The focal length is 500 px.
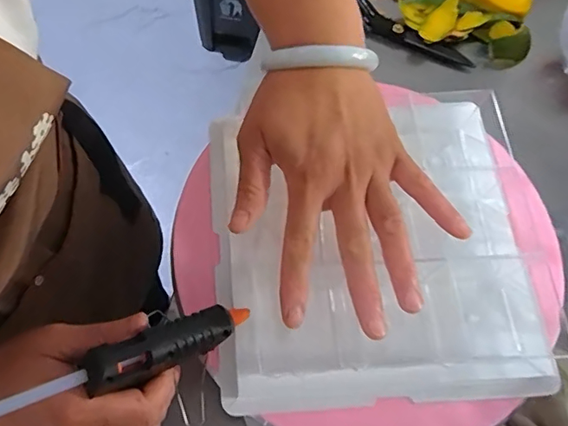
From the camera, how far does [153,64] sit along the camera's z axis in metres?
1.452

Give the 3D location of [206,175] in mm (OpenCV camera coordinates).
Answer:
(-65, -31, 409)

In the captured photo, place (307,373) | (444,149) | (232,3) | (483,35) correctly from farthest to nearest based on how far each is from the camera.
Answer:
(232,3)
(483,35)
(444,149)
(307,373)

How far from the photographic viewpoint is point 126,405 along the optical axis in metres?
0.298

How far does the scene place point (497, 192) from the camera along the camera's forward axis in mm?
406

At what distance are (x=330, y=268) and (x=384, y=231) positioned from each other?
0.070 metres

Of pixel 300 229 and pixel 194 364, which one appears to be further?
pixel 194 364

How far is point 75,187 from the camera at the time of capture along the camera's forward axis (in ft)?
1.413

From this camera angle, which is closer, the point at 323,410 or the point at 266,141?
the point at 266,141

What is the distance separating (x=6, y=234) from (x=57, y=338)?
76mm

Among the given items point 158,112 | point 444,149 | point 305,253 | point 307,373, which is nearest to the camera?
point 305,253

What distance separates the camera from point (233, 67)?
141.5 centimetres

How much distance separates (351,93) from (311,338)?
169 millimetres

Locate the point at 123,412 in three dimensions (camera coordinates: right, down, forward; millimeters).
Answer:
(-96, 118, 296)

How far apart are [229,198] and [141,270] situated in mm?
330

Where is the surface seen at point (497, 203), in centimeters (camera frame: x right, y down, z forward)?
(16.1, -0.8, 40.2)

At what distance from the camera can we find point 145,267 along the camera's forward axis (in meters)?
0.686

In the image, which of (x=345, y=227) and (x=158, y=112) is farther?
(x=158, y=112)

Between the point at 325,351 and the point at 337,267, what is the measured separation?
0.059 meters

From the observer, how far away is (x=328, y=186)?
0.311 metres

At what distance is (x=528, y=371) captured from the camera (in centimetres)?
36.2

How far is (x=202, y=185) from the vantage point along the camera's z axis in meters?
0.407

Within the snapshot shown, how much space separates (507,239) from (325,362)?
0.165 m
